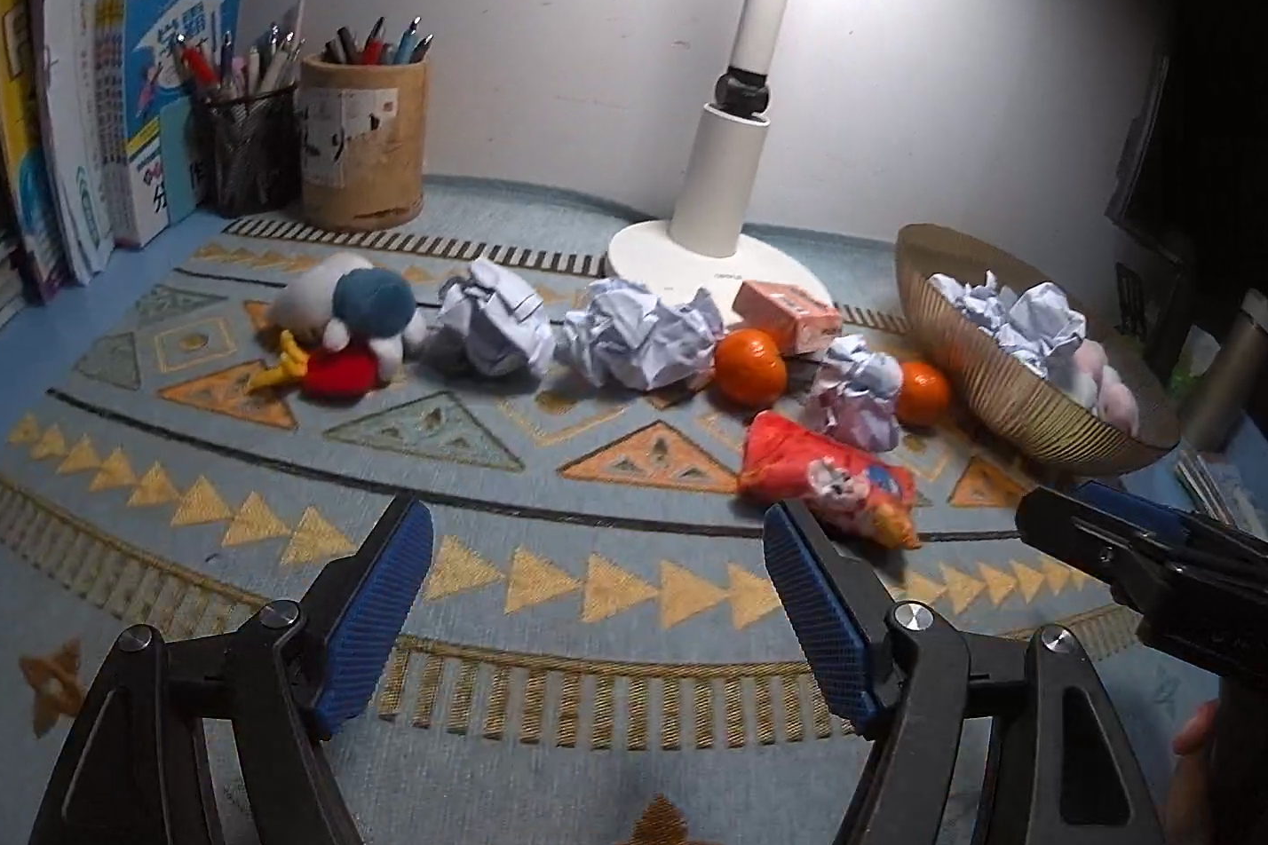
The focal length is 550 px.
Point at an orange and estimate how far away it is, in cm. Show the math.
Location: (750, 375)
Opposite edges: (750, 328), (750, 407)
Apparent size = 407 - 328 = 79 px
Physical size ≈ 3.8 cm
Depth = focal length * physical size / apparent size = 550 * 3.8 / 79 = 26.5 cm
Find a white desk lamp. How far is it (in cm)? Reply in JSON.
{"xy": [691, 250], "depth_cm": 37.0}
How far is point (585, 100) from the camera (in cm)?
38.6
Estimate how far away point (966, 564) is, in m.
0.201
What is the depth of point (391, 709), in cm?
12.8
